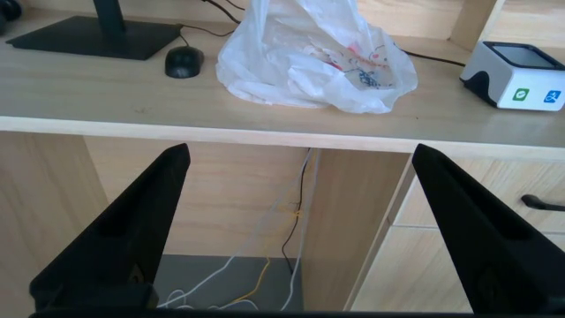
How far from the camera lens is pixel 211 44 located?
55.7 centimetres

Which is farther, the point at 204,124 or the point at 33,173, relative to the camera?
the point at 33,173

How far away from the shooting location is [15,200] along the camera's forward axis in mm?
665

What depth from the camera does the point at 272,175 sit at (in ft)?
3.102

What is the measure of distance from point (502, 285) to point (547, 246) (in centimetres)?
1.6

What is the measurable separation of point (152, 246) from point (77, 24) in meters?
0.669

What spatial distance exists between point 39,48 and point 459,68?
0.751m

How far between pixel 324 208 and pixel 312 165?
0.504ft

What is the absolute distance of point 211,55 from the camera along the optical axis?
50.9 cm

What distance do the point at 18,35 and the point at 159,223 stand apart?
0.659m

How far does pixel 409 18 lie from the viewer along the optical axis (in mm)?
712

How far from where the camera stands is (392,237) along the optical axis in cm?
44.5

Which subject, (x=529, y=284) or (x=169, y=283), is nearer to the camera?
(x=529, y=284)

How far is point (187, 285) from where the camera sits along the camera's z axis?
1118mm

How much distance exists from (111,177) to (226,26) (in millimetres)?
648

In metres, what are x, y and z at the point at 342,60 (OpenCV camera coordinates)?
(0.120, -0.193, 0.518)

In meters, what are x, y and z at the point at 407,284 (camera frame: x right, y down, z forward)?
(0.241, 0.218, 0.520)

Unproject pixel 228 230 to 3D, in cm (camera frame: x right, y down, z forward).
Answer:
(-19.1, 25.6, 112.5)

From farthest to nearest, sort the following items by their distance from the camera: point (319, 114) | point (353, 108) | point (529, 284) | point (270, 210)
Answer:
point (270, 210) → point (319, 114) → point (353, 108) → point (529, 284)

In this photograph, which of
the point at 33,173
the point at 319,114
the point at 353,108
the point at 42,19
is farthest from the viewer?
the point at 33,173

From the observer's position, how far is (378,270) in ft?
1.636

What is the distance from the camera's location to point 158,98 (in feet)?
1.204

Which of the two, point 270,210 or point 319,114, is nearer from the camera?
point 319,114
